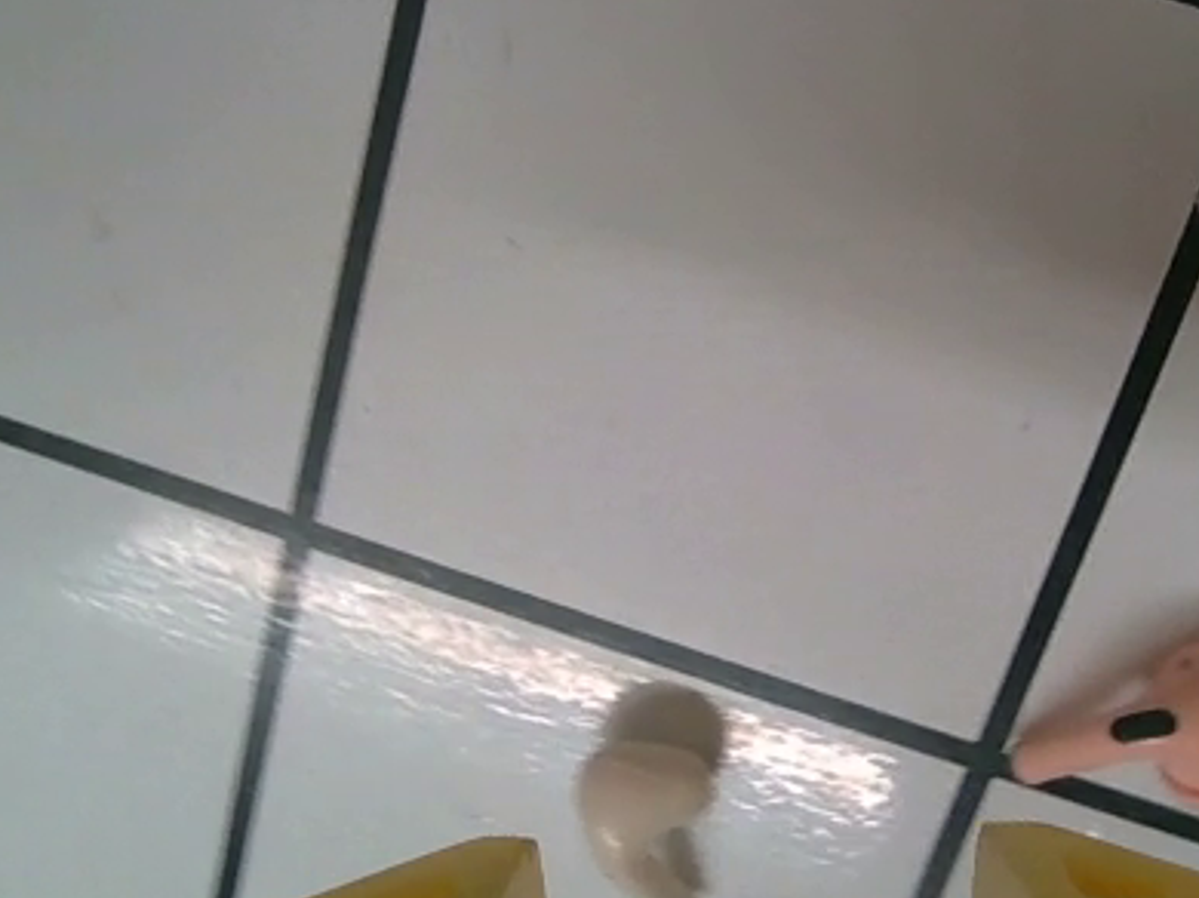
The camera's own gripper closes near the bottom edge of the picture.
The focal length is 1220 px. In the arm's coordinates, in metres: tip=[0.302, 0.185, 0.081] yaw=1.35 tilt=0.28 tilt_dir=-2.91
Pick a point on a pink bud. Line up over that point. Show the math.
Pink bud: at (1166, 727)
Spot straight below the gripper: (815, 594)
Error right in the image ≈ 0.044 m
Error up in the image ≈ -0.012 m
Image right, in the arm's axes = (cos(yaw), sin(yaw)) = (cos(1.35), sin(1.35)) = (0.219, 0.976)
Image up, in the arm's axes = (-sin(yaw), cos(yaw)) = (-0.976, 0.219)
Move = error right × image right + error up × image up = 0.044 × (0.219, 0.976) + (-0.012) × (-0.976, 0.219) = (0.021, 0.040) m
Goal = tip + move = (0.302, 0.185) + (0.021, 0.040) = (0.323, 0.225) m
Length of the move = √(0.021² + 0.040²) = 0.045 m
Already lined up (within 0.02 m)? 0.045 ≥ 0.02, so no
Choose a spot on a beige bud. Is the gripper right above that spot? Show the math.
Beige bud: at (653, 804)
Spot straight below the gripper: (815, 594)
Error right in the image ≈ -0.023 m
Error up in the image ≈ -0.032 m
Image right, in the arm's axes = (cos(yaw), sin(yaw)) = (cos(1.35), sin(1.35)) = (0.219, 0.976)
Image up, in the arm's axes = (-sin(yaw), cos(yaw)) = (-0.976, 0.219)
Move = error right × image right + error up × image up = -0.023 × (0.219, 0.976) + (-0.032) × (-0.976, 0.219) = (0.026, -0.029) m
Goal = tip + move = (0.302, 0.185) + (0.026, -0.029) = (0.328, 0.156) m
Length of the move = √(0.026² + (-0.029)²) = 0.039 m
Lined up (within 0.02 m)? 0.039 ≥ 0.02, so no
